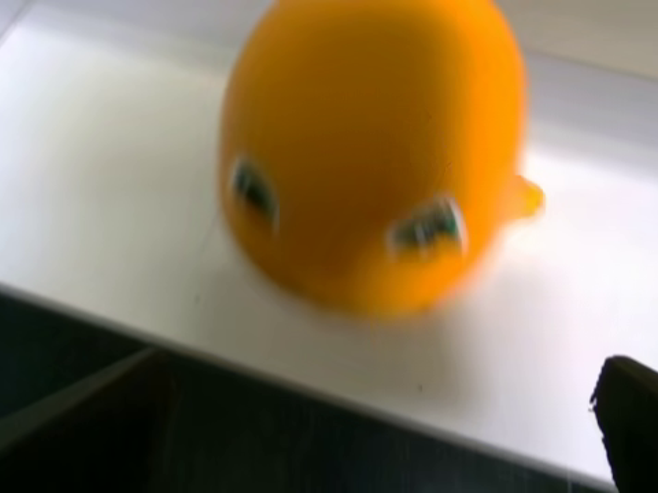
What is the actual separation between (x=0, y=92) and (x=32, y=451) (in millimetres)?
258

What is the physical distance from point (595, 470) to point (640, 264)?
3.55 inches

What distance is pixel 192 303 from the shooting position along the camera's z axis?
196 millimetres

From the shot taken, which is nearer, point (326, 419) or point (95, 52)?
point (326, 419)

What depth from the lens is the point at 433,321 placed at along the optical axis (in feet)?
0.606

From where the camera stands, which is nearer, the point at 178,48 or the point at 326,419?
the point at 326,419

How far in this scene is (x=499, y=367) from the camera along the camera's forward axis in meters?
0.175

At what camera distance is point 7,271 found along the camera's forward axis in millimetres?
209

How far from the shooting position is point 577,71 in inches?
9.09

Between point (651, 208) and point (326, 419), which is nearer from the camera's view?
point (326, 419)

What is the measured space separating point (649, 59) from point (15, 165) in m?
0.327

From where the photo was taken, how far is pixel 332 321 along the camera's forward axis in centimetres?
18.8

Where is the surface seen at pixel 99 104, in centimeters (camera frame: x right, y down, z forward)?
(-12.1, -7.5, 24.3)

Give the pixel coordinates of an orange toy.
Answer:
[374, 151]

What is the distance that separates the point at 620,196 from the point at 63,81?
0.295 metres

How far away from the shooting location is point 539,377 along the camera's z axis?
17.3cm

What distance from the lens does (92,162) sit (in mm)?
229

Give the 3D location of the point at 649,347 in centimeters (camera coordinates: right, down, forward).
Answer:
(13.3, 4.2, 17.4)
